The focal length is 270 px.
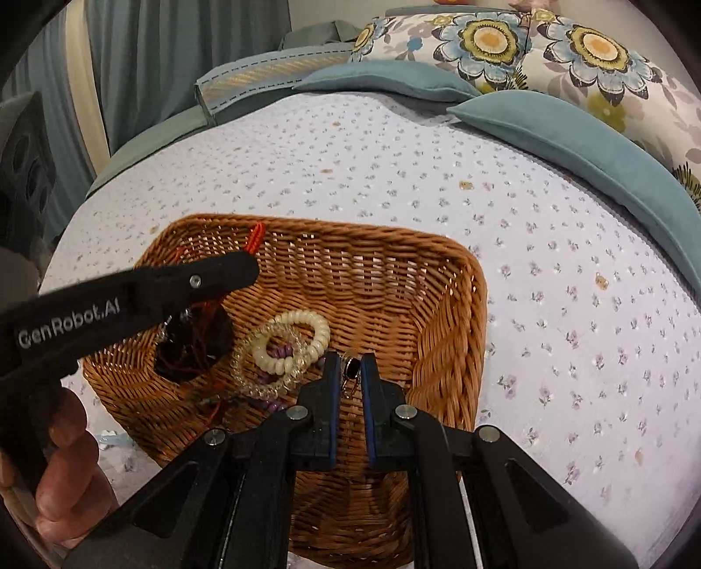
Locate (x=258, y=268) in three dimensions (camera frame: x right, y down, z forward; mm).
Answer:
(-47, -12, 136)

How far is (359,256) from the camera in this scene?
190 millimetres

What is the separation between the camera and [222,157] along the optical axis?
485 mm

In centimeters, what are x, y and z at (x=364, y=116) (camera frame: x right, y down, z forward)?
(3.8, -40.3, 52.1)

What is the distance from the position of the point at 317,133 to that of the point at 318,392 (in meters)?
0.562

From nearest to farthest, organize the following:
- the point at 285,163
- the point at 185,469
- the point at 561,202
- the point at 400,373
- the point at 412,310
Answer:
the point at 185,469
the point at 400,373
the point at 412,310
the point at 561,202
the point at 285,163

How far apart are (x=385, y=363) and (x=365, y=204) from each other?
0.216 m

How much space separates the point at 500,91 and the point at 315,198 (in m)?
0.491

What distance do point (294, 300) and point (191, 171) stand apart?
18.51 inches

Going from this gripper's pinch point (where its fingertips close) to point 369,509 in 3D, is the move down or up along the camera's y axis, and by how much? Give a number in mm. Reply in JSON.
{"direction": "down", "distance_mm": 81}

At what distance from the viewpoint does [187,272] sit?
9.6 centimetres

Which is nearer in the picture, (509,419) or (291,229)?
(509,419)

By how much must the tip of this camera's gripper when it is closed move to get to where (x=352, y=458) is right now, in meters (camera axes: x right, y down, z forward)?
(0.002, 0.063, 0.009)

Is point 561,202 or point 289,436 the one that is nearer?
point 289,436

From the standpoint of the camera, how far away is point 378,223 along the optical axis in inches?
11.47

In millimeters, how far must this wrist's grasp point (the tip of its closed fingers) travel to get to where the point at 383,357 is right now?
55

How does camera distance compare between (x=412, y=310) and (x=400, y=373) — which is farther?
(x=412, y=310)

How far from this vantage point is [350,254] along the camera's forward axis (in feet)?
0.625

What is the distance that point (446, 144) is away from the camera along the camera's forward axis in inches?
16.03

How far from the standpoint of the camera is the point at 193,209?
1.171 ft

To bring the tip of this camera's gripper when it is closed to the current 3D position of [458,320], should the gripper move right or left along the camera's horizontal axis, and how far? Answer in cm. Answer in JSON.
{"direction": "right", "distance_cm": 6.0}

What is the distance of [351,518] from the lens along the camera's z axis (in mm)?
103

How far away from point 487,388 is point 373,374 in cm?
11.1

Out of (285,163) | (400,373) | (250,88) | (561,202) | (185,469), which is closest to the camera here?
(185,469)

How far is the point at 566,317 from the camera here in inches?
7.80

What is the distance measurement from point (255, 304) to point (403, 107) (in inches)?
22.92

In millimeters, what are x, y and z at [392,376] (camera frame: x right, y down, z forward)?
(29, 56, 169)
